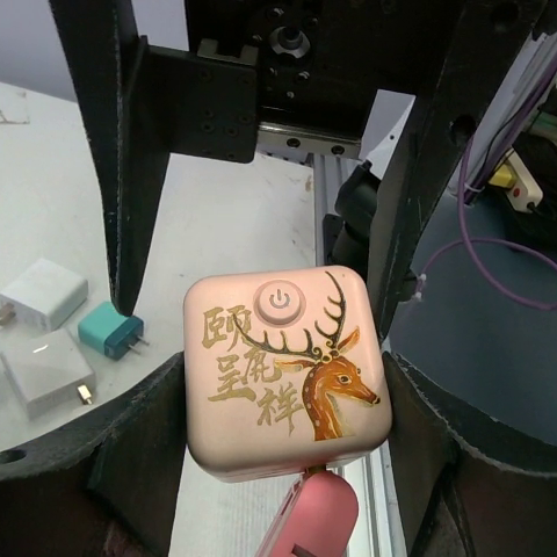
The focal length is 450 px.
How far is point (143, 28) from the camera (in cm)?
66.6
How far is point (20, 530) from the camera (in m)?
0.056
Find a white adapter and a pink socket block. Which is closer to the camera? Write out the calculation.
White adapter: at (48, 293), depth: about 41.3 cm
Pink socket block: at (288, 397), depth: about 12.4 cm
Comparison: 12.4 < 41.3
Closer: pink socket block
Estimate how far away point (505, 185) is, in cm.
82.4
